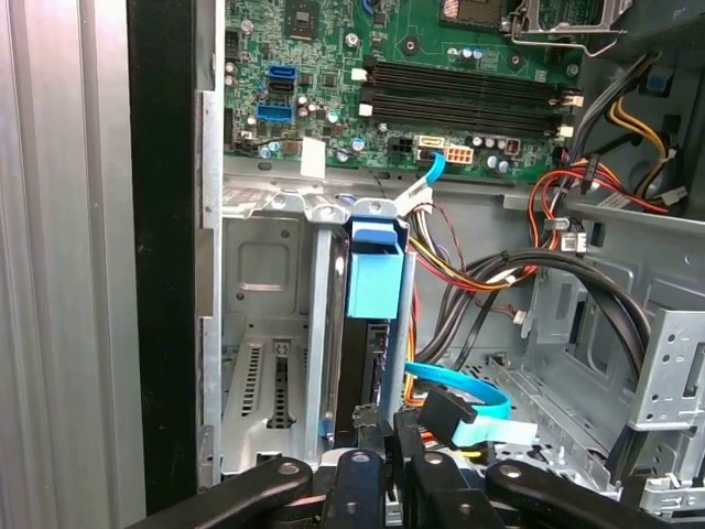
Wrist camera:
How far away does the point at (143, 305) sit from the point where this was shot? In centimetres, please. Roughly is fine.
15 centimetres

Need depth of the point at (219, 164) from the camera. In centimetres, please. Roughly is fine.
15 centimetres

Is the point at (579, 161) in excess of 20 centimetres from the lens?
yes

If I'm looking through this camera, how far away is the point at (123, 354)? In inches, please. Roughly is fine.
13 inches

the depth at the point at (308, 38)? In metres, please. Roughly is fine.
0.28 metres

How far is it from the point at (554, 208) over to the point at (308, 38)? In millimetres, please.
210 millimetres

